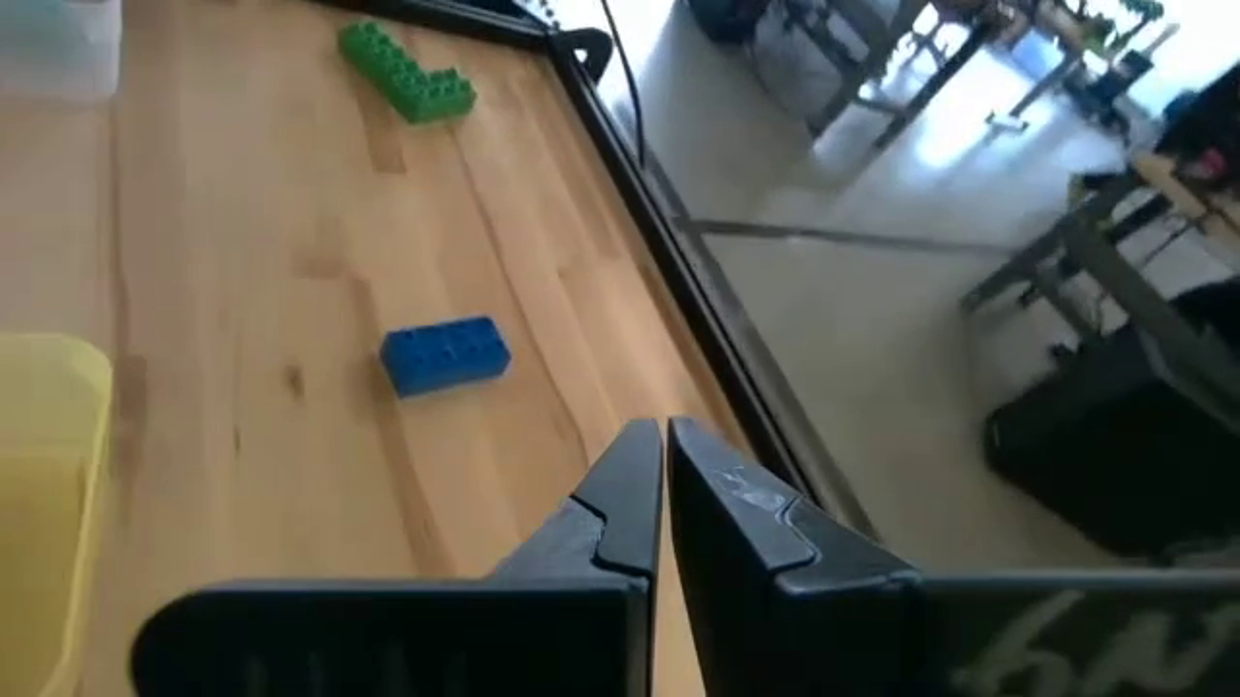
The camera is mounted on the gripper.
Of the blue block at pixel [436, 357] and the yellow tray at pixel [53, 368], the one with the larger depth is the blue block.
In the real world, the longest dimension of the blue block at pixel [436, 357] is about 66 millimeters.
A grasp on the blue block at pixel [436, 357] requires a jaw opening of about 35 millimeters.
